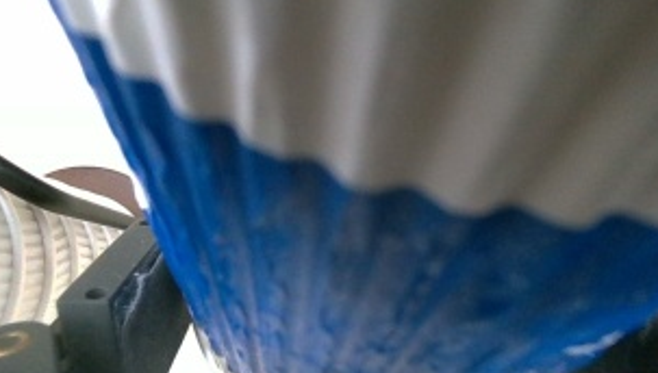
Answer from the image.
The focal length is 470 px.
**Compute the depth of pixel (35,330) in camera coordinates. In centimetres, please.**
6.2 centimetres

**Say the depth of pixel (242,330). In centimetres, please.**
6.6 centimetres

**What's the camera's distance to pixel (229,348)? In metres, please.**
0.072 metres

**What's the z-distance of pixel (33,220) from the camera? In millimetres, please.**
128 millimetres

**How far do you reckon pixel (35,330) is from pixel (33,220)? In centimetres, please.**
7.9 centimetres

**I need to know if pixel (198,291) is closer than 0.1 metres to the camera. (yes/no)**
Yes

